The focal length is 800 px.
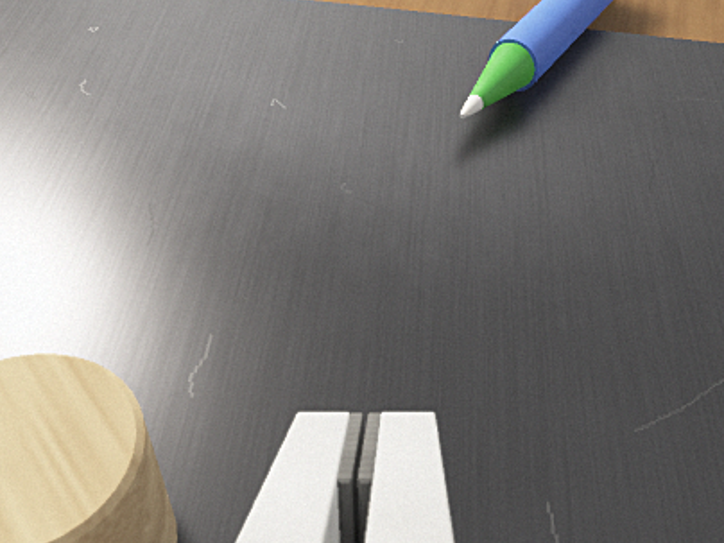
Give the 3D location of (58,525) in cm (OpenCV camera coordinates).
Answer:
(-4.5, 3.8, 11.9)

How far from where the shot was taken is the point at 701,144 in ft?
0.837

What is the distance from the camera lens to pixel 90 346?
191mm

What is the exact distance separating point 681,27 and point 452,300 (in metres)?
0.177

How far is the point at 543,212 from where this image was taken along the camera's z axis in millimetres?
230

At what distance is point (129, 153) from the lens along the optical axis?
0.787 feet

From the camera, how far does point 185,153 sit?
0.790ft

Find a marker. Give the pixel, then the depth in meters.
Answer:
(551, 27), 0.266 meters

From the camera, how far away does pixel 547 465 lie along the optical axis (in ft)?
0.567

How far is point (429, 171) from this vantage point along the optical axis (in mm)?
240

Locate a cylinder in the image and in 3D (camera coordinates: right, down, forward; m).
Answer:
(29, 491), at (-0.050, 0.033, 0.123)

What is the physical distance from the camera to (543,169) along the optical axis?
0.243 meters

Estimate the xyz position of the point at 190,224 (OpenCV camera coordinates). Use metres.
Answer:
(-0.046, -0.012, 0.220)
